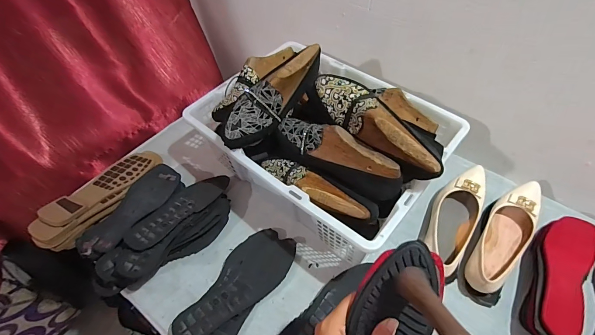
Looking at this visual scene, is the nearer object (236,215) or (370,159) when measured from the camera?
(370,159)

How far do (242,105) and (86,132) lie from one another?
1.590 feet

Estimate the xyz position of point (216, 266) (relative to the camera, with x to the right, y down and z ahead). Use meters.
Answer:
(-0.159, 0.193, 0.632)

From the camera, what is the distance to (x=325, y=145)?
1.803 feet

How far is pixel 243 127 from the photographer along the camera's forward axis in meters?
0.576

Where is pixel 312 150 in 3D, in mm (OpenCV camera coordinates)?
(26, -30, 567)

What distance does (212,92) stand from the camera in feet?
2.323

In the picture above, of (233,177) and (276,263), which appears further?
(233,177)

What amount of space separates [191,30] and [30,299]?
92.1 centimetres

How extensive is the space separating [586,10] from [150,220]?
0.797 m

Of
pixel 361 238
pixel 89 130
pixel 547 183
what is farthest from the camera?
pixel 89 130

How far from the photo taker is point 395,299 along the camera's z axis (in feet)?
1.043

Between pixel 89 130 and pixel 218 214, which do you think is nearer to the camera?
pixel 218 214

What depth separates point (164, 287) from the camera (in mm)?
605

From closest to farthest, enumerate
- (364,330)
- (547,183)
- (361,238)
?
(364,330) → (361,238) → (547,183)

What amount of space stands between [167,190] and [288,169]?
10.85 inches

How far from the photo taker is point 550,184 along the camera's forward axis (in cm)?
68.6

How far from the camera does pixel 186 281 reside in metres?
0.612

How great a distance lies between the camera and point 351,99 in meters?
0.524

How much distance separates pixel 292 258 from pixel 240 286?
10.9 cm

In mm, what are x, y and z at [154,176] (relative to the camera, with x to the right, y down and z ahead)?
(-317, 19, 717)

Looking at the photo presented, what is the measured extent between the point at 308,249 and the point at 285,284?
0.086 m

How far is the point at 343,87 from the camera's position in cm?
53.9
